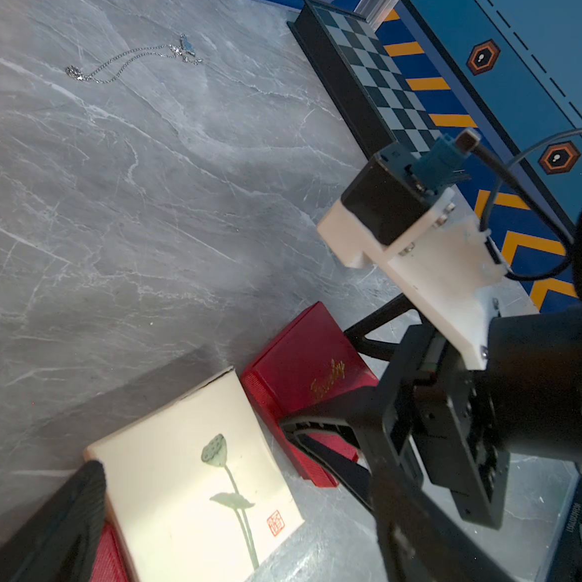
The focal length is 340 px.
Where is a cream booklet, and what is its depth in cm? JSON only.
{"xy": [202, 509], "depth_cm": 16.6}
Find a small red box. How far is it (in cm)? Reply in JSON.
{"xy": [309, 365], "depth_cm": 23.3}
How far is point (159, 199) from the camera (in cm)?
27.4
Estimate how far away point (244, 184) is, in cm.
32.8
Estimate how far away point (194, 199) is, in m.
0.29
